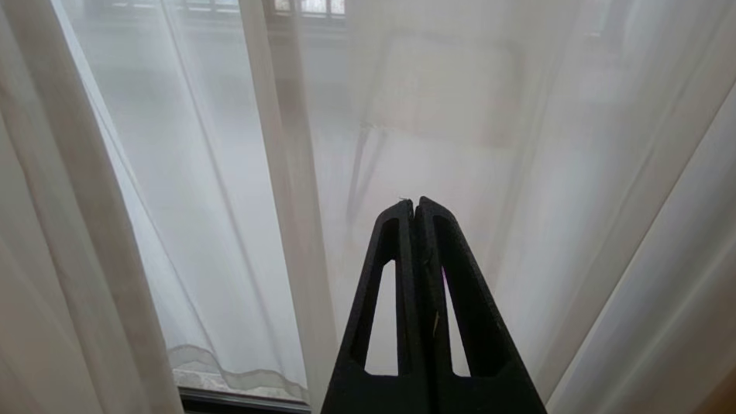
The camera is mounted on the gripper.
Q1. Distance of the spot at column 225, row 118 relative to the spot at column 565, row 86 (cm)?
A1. roughly 37.5 cm

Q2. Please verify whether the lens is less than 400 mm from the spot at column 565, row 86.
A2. no

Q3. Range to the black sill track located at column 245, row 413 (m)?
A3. roughly 1.126 m

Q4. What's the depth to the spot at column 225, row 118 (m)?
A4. roughly 0.595 m

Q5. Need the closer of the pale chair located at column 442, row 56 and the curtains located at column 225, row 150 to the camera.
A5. the pale chair

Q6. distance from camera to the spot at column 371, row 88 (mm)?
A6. roughly 535 mm

